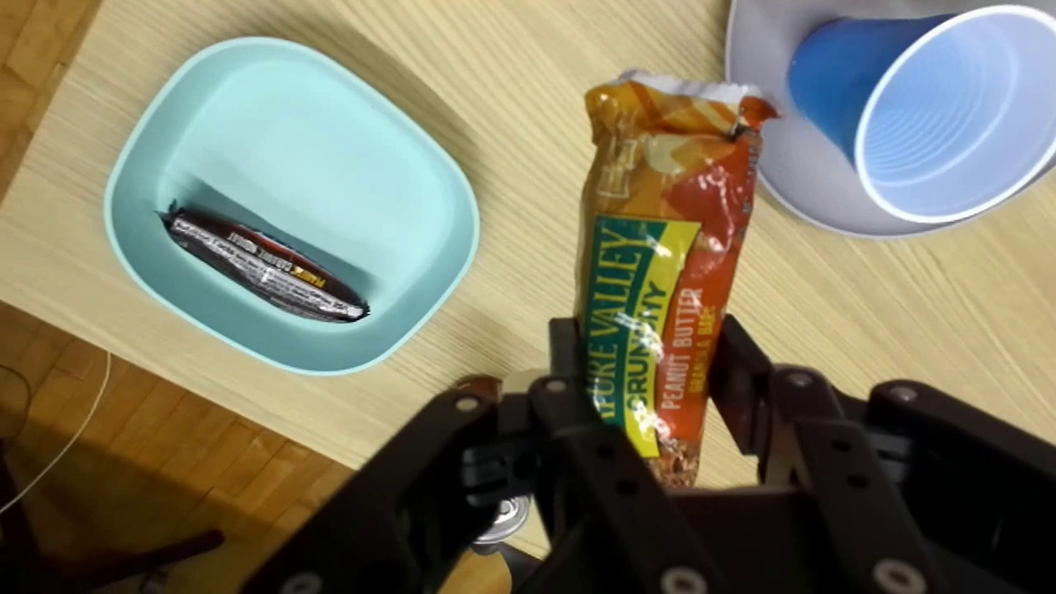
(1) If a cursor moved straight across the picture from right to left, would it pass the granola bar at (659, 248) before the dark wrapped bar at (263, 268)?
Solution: Yes
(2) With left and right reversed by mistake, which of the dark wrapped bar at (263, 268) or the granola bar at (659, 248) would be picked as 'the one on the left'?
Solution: The granola bar
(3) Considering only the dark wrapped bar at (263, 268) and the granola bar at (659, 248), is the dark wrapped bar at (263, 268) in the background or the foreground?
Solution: The background
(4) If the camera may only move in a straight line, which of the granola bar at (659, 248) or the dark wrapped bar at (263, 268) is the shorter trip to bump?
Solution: The granola bar
